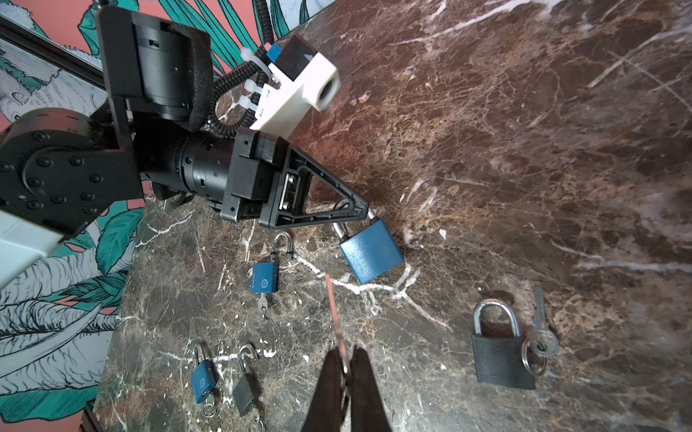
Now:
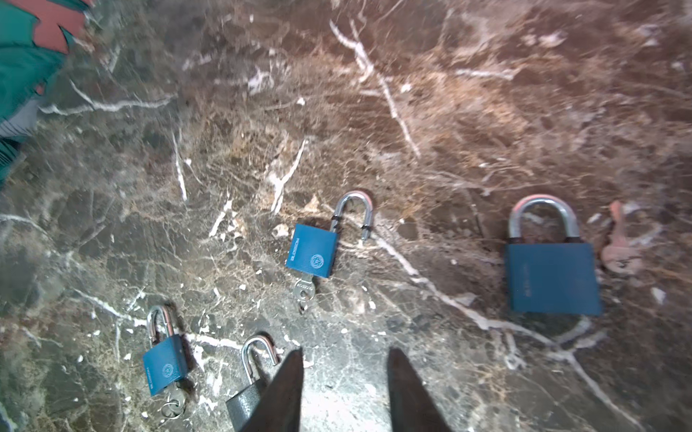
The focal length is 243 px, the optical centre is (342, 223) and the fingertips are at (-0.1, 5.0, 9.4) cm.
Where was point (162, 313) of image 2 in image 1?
[199, 348]
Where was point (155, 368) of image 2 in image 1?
[196, 383]
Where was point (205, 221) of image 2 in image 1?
[215, 282]
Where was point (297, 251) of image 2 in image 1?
[254, 281]
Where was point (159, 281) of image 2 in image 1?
[197, 329]
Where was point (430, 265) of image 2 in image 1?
[325, 263]
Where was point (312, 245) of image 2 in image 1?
[260, 274]
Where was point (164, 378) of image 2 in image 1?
[201, 388]
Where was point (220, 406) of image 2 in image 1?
[233, 400]
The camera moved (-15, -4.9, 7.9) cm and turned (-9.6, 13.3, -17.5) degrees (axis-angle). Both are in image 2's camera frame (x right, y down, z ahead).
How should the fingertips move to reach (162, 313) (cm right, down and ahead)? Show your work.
Same point in image 1: (199, 348)
Lens distortion: small
Corrected for the turn = (199, 348) rotated by (9.6, -13.3, 17.5) degrees = (91, 257)
Parallax in x = 91 - 162 = -71 px
Pixels from centre = 91 - 342 = -251 px
Depth = (focal length * move right - pixels from centre * move ahead) / parallax = (243 * (-15) - (-251) * 7.9) / (-71) = (-3645 - (-1982.9)) / (-71) = -1662.1 / (-71) = 23.4 cm
Right of the camera ≈ -17.4 cm
Down from the camera ≈ 8.1 cm
From the fingertips = (right, down, depth) - fingertips = (-17.4, 8.1, 23.4) - (-0.1, 5.0, 9.4) = (-17.3, 3.1, 14.0) cm
Would the fingertips close on that exact spot? no
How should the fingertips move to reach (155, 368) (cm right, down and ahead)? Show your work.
Same point in image 1: (196, 383)
Lens distortion: small
Corrected for the turn = (196, 383) rotated by (9.6, -13.3, 17.5) degrees = (79, 292)
Parallax in x = 79 - 155 = -76 px
Pixels from centre = 79 - 342 = -263 px
Depth = (focal length * move right - pixels from centre * move ahead) / parallax = (243 * (-15) - (-263) * 7.9) / (-76) = (-3645 - (-2077.7)) / (-76) = -1567.3 / (-76) = 20.6 cm
Right of the camera ≈ -16.0 cm
Down from the camera ≈ 11.6 cm
From the fingertips = (right, down, depth) - fingertips = (-16.0, 11.6, 20.6) - (-0.1, 5.0, 9.4) = (-15.9, 6.6, 11.2) cm
Would the fingertips close on that exact spot? no
